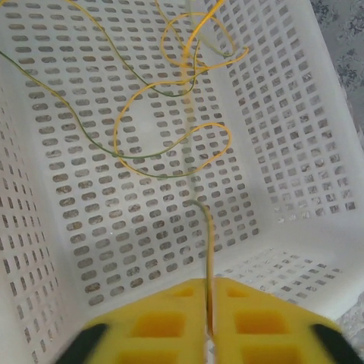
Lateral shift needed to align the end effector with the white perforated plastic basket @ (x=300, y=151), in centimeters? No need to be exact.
8 cm right

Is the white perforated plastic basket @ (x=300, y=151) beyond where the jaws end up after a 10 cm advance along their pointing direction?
yes

